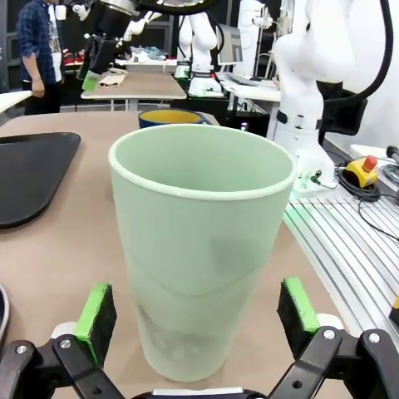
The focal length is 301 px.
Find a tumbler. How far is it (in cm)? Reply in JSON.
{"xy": [202, 249], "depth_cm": 11.3}
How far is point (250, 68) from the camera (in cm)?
304.7
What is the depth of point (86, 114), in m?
0.782
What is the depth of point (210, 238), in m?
0.111
